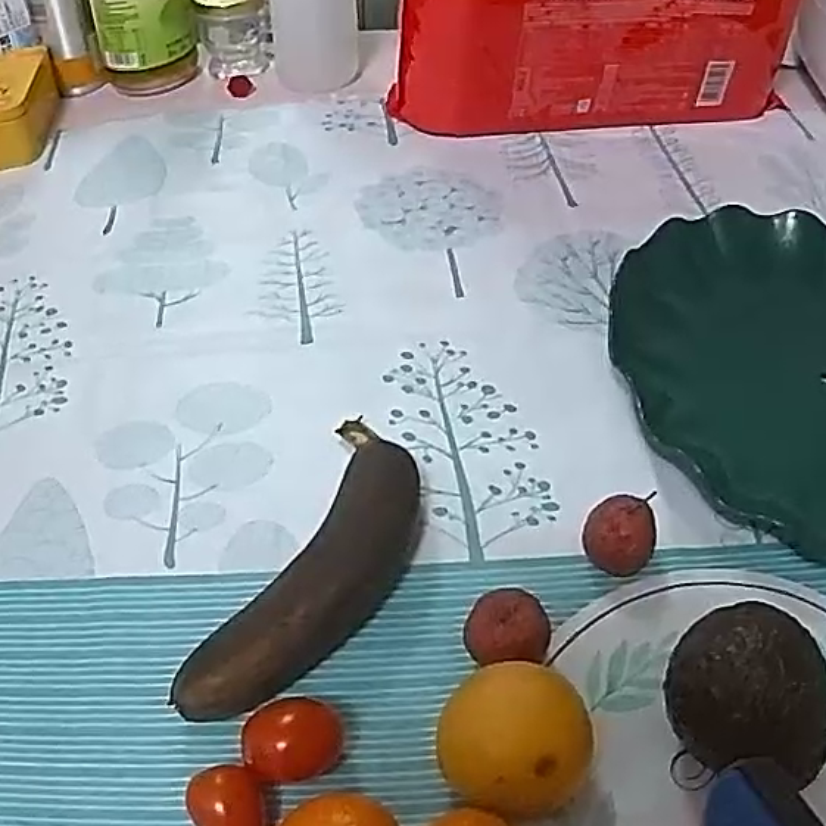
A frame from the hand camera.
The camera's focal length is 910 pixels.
Q: Suppose the image is rotated 180 degrees. Which of the large yellow-orange fruit @ <514, 731> or the red package would end up nearer the top edge?
A: the large yellow-orange fruit
Q: Suppose someone insists the red package is not closer to the camera than the large yellow-orange fruit @ <514, 731>. Are they wrong or right?
A: right
Q: Considering only the large yellow-orange fruit @ <514, 731> and the red package, is the red package in the foreground or the background?
A: the background
